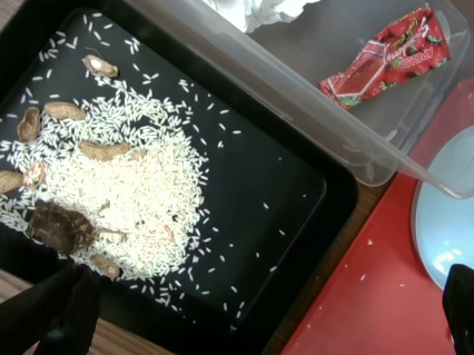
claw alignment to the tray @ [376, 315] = Right: 10.3 cm and down: 22.3 cm
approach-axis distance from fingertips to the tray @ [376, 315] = 17.7 cm
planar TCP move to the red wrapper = Right: 12.0 cm and up: 1.6 cm
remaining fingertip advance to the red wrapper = 25.7 cm
